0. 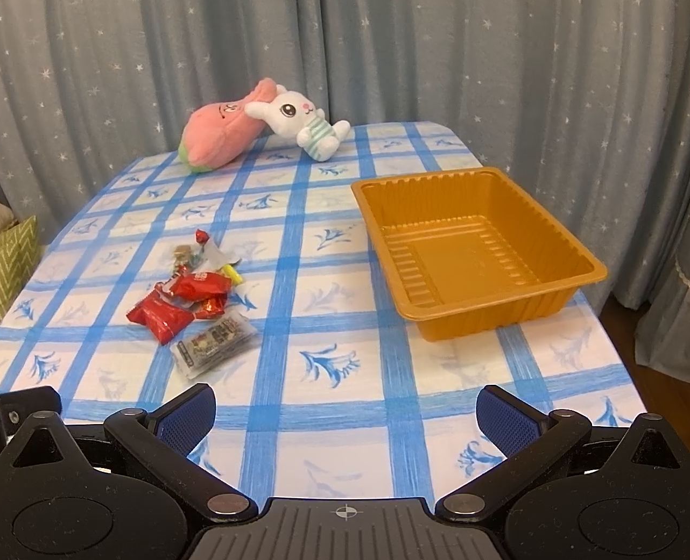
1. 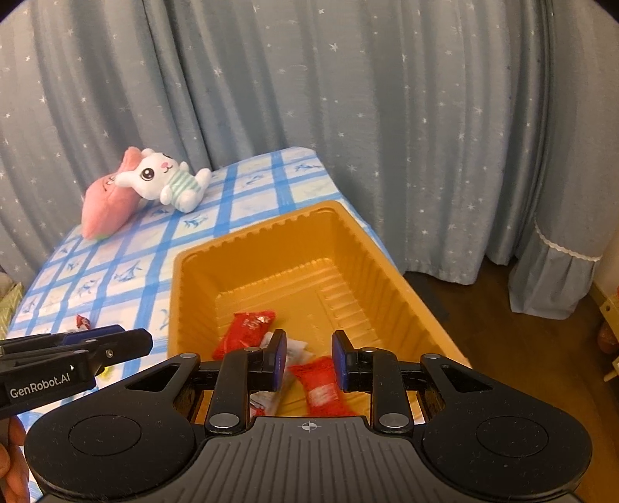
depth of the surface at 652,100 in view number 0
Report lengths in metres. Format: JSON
{"answer_m": 0.80}
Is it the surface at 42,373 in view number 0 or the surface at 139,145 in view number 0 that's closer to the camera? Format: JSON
{"answer": "surface at 42,373 in view number 0"}
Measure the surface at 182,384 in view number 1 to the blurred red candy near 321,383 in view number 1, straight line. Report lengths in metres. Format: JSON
{"answer_m": 0.16}
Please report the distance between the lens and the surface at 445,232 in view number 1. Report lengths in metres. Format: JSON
{"answer_m": 1.07}
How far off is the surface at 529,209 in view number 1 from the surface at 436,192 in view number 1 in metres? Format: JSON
{"answer_m": 0.47}
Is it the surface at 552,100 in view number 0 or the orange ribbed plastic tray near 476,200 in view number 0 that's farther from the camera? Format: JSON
{"answer": "surface at 552,100 in view number 0"}
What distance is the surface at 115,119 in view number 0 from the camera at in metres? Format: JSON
{"answer_m": 0.90}
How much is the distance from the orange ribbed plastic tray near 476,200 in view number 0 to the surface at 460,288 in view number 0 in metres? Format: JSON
{"answer_m": 0.17}
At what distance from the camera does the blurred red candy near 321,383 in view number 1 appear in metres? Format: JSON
{"answer_m": 0.21}
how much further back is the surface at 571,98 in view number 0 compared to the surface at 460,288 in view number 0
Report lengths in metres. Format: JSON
{"answer_m": 0.50}
